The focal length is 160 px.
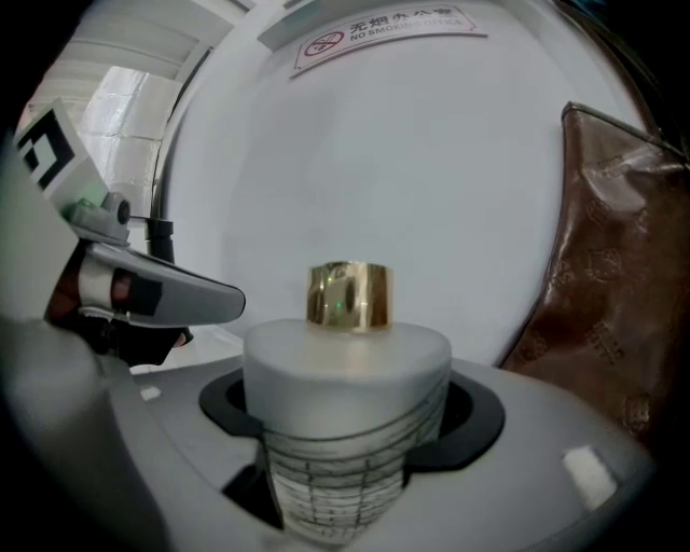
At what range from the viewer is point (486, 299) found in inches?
3.72

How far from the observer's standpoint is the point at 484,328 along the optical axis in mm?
97

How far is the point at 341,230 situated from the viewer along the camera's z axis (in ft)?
0.447

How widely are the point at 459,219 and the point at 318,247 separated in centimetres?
11.7

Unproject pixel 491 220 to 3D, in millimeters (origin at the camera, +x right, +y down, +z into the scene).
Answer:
(98, -36, 87)

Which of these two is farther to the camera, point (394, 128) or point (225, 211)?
point (225, 211)

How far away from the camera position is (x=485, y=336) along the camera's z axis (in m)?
0.097

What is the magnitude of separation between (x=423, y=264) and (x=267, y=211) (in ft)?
0.561

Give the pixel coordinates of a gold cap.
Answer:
(349,292)

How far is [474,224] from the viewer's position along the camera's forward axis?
0.304 ft

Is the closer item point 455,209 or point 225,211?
point 455,209

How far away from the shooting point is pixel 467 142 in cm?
8.3

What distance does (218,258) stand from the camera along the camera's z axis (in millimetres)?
233

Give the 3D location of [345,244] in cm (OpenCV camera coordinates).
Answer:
(-0.2, -2.4, 13.6)

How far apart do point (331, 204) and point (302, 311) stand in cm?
11.1

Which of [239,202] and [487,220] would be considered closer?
[487,220]

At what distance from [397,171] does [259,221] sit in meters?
0.161

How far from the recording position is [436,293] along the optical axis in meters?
0.110

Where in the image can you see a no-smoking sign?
(384, 32)
